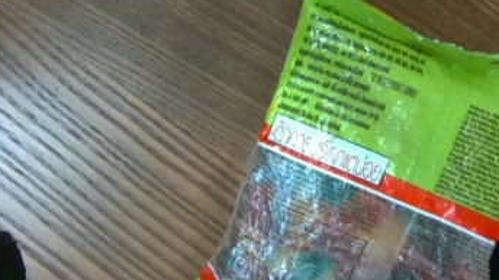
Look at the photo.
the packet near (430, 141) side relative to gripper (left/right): right
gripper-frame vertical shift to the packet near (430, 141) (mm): 28 down
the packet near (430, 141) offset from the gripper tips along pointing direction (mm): 89
